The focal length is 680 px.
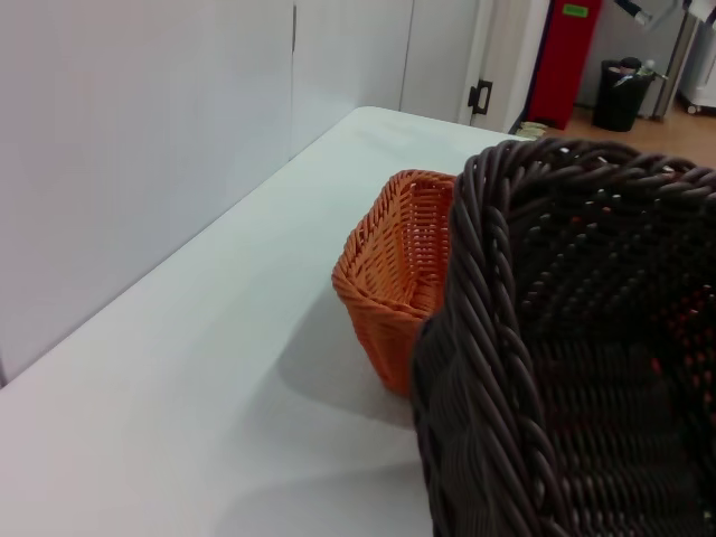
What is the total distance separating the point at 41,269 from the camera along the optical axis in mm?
434

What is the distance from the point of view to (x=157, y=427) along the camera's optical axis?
1.363 feet

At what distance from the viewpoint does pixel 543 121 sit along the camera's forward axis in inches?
112.19

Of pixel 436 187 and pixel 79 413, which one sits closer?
pixel 79 413

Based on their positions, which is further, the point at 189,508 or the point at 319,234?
the point at 319,234

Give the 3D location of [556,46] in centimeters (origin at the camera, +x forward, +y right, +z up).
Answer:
(267.8, 80.2, 87.8)

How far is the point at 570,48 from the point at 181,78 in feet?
8.13

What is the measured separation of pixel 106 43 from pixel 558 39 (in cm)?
255.0

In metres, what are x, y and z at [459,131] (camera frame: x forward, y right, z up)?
(0.844, 0.134, 0.173)

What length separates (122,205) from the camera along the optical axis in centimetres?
48.8

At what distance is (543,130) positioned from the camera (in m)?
2.84

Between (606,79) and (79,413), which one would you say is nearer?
(79,413)

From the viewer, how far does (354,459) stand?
40.6 cm

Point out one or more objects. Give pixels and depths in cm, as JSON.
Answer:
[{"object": "white table", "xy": [169, 414], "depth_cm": 42.5}]

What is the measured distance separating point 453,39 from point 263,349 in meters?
0.89

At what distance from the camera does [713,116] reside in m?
3.04

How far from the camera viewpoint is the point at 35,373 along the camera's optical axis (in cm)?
44.5

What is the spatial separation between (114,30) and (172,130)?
9.9 cm
